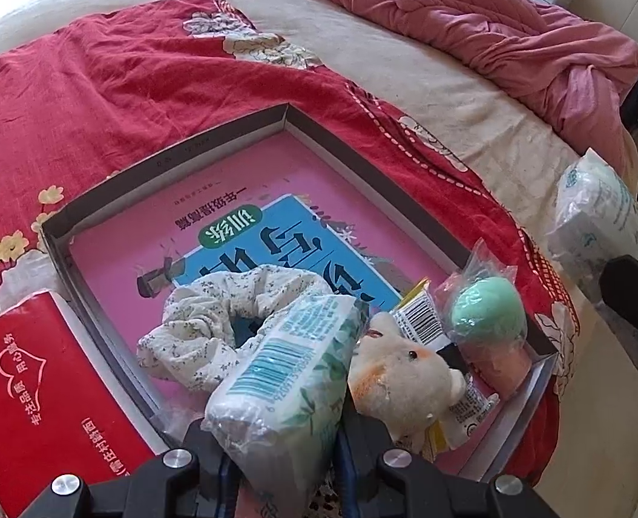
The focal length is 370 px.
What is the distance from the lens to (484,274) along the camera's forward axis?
0.211m

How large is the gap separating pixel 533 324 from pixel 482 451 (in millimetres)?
99

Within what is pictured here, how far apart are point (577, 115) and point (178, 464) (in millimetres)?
667

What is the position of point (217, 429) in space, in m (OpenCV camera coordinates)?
(-0.022, 0.037, 0.073)

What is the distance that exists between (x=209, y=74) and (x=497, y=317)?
0.327 m

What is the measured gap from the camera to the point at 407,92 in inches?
16.45

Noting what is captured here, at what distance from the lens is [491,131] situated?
0.424 meters

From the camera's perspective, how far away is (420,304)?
0.208m

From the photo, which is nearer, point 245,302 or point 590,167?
point 590,167

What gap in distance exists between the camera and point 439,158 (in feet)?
1.090

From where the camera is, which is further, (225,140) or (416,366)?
(225,140)

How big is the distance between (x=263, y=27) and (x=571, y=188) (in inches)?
19.47

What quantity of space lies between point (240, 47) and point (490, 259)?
370 millimetres

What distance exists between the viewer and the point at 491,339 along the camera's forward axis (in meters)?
0.200

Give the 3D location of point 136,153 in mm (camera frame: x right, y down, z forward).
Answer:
(-147, -90, 270)

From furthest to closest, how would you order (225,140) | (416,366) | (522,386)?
1. (225,140)
2. (522,386)
3. (416,366)

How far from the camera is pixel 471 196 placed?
1.059ft

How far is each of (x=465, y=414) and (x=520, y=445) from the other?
0.087m

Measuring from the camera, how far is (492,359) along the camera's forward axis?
224 millimetres

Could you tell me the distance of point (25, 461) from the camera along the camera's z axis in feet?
0.276

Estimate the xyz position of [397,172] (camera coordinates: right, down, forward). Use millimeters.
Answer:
(70, -77, 320)

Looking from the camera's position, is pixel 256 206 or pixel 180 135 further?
pixel 180 135

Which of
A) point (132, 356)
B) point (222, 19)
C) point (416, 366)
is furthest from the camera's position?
point (222, 19)
